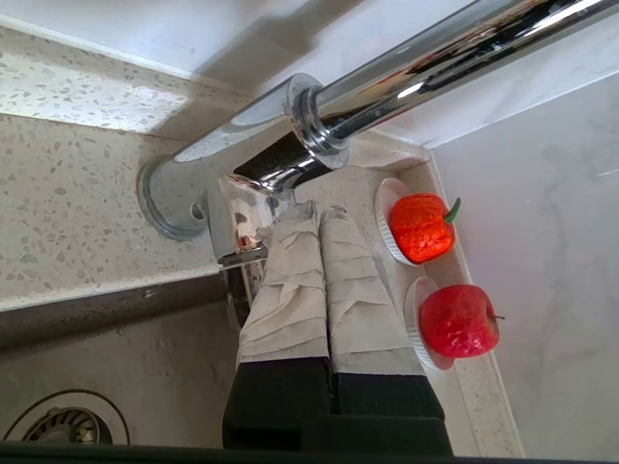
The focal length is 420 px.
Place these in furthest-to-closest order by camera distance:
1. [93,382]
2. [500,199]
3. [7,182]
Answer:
[500,199]
[93,382]
[7,182]

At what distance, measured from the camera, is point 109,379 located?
0.370 m

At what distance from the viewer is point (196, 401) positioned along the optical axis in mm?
443

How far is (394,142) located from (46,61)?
330 mm

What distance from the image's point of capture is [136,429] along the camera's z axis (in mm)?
383

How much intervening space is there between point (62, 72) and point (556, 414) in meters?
0.528

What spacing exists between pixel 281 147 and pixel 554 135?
0.377 m

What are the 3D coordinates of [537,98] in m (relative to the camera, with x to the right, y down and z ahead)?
(0.224, -0.131, 0.433)

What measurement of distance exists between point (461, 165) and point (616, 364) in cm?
24.9

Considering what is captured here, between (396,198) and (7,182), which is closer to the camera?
(7,182)

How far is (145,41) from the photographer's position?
168 millimetres

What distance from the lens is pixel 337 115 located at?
0.555 ft

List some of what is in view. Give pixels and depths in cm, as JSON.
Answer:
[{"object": "short chrome lever", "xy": [239, 225], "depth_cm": 19.1}]

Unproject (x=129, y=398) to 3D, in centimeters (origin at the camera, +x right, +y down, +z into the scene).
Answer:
(-17.2, 16.0, 38.3)

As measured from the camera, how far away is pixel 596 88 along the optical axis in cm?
42.8

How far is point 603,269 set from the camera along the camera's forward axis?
0.431m

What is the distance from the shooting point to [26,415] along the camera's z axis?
0.310m
